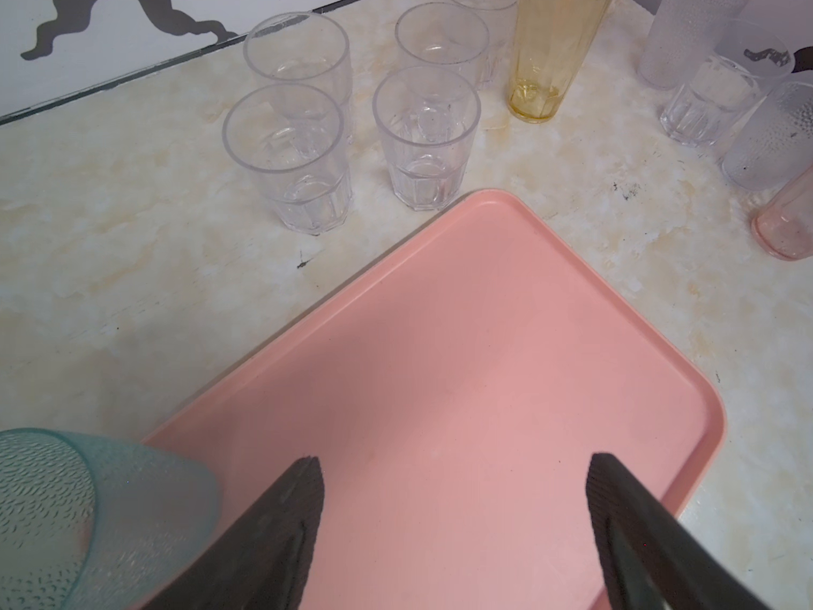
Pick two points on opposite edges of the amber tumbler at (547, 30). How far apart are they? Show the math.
Physical size ≈ 7.1 cm
Edge pixels: (517, 16), (587, 50)
Size in pixels = √((587 − 517)² + (50 − 16)²) = 78 px
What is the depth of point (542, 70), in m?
0.35
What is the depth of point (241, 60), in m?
0.41
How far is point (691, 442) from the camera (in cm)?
27.0
